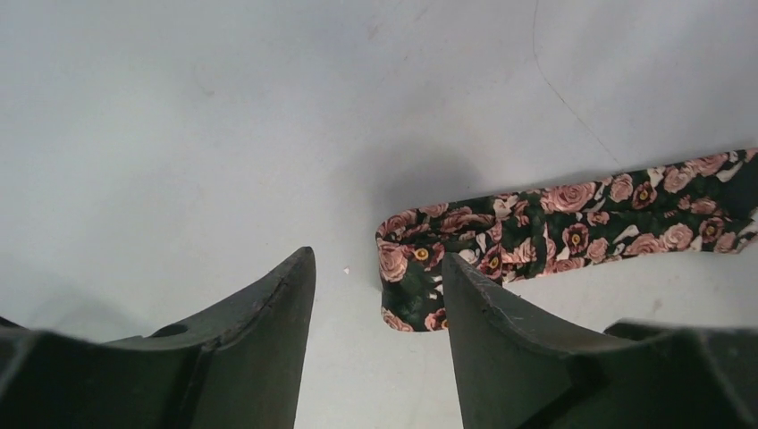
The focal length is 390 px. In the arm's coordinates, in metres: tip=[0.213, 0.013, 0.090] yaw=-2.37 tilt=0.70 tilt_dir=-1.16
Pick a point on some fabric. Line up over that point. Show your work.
Fabric: pixel (677, 207)
Spot straight below the gripper: (336, 214)
Gap right in the picture ≈ 0.276 m
Gap up in the picture ≈ -0.015 m
Picture right, in the arm's axes = (cos(yaw), sin(yaw)) = (cos(-2.37), sin(-2.37)) = (-0.717, -0.697)
Picture up, in the arm's axes = (-sin(yaw), cos(yaw)) = (0.697, -0.717)
Move = gap right × picture right + gap up × picture up = 0.276 × (-0.717, -0.697) + (-0.015) × (0.697, -0.717) = (-0.208, -0.182) m
Target = tip + move = (0.213, 0.013) + (-0.208, -0.182) = (0.005, -0.169) m
Distance to move = √((-0.208)² + (-0.182)²) = 0.276 m
Lined up before the move (within 0.02 m)? 0.276 ≥ 0.02, so no
